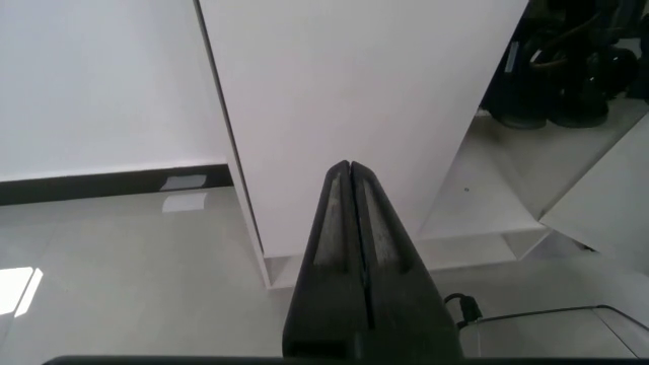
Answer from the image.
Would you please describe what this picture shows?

A black gripper points towards a white cabinet standing on a pale, shiny floor, with dark shoes on a shelf to the right and a black cable on the floor side below.

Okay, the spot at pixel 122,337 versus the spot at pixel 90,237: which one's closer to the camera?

Closer: the spot at pixel 122,337

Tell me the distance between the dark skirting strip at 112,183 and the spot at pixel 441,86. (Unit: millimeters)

Somewhere around 602 millimeters.

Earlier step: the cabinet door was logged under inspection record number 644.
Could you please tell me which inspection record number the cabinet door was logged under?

The cabinet door was logged under inspection record number 644.

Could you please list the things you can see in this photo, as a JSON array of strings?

["black gripper fingers", "white cabinet", "dark shoes", "black cable", "white wall", "dark skirting strip", "pale tiled floor"]

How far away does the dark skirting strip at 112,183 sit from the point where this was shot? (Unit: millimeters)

Around 609 millimeters.

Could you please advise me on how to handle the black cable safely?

Please lift it gently without pulling or kinking it, and take care not to snag it on the cabinet.

